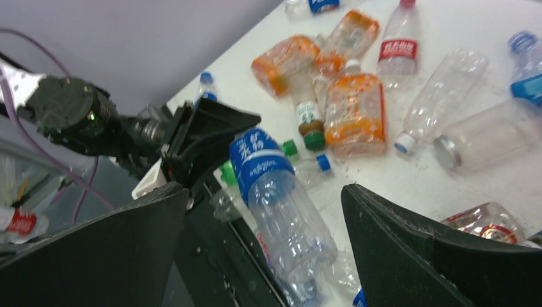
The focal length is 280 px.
**If the wrist camera were aimed at the orange plastic bottle at pixel (355, 129), which way should it pan to aim at the cap at pixel (449, 157), left or right?
[A] left
[B] right**
B

**Compared with the cap at pixel (449, 157), does the crushed orange-labelled bottle at pixel (292, 54) need the focus ring turned more toward infinity?
[A] no
[B] yes**
B

**Would it be wrong to deny that the crushed orange-labelled bottle at pixel (292, 54) is to the left of the cap at pixel (449, 157), from the camera's perspective?
[A] yes
[B] no**
A

**Which way does the orange plastic bottle at pixel (355, 129) travel if it's shoved inward, toward the photo's middle, left or right?
[A] right
[B] left**
B

**Reading the image from its top edge downward, does the orange plastic bottle at pixel (355, 129) come before the crushed orange-labelled bottle at pixel (292, 54)?
[A] no
[B] yes**
A

**Suppose a radar at the camera lens pinged once. Would the echo off the crushed orange-labelled bottle at pixel (292, 54) arrive before the echo off the cap at pixel (449, 157)?
[A] yes
[B] no**
B

